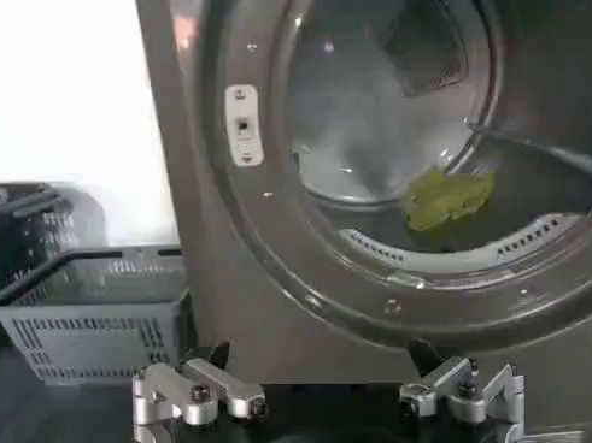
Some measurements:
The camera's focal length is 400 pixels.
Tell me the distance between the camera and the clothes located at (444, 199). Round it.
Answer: Approximately 6 centimetres.
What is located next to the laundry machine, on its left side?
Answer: A grey plastic basket is next to the machine on its left side.
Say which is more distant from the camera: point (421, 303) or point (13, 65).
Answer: Point (13, 65).
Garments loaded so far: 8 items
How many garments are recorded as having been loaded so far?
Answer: The record states that 8 items have been loaded so far.
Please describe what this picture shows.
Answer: The picture shows the round opening of a front-loading laundry machine with a yellow-green cloth in it, plastic baskets to the left, and two metallic grippers at the bottom edge.
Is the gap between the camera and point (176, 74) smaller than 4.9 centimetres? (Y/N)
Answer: Y.
